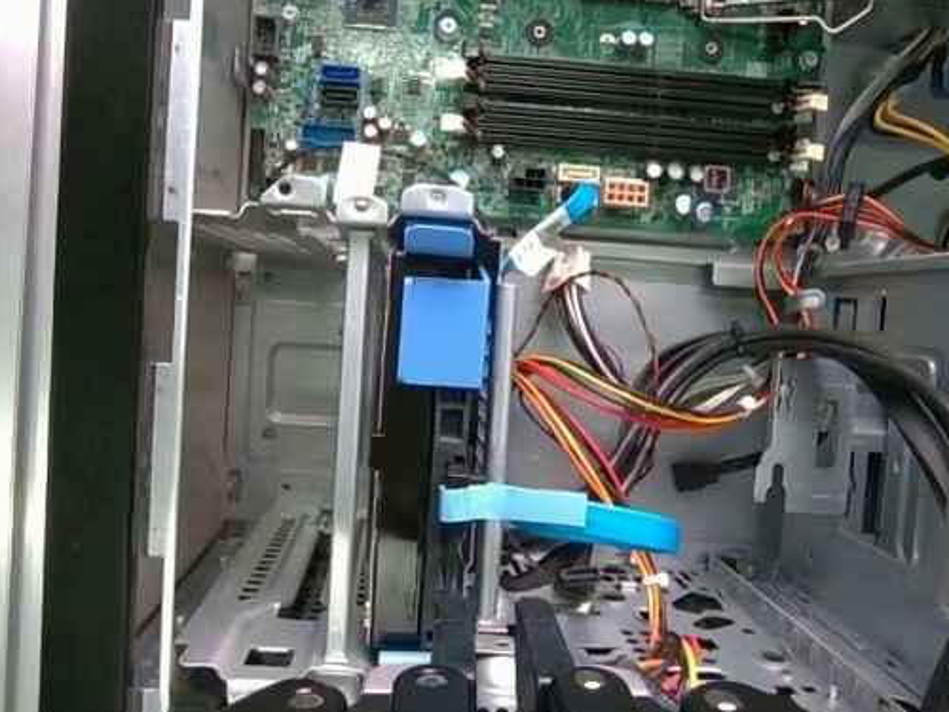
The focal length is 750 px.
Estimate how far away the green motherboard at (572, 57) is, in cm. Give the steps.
Actual size ≈ 24.3 cm
Endpoints: (253, 57), (820, 57)
Apparent size = 820 − 253 = 567 px
Depth = focal length × actual size ÷ apparent size = 750 × 24.3 ÷ 567 = 32.1 cm
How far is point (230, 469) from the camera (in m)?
0.330
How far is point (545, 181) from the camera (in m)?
0.317
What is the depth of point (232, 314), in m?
0.330
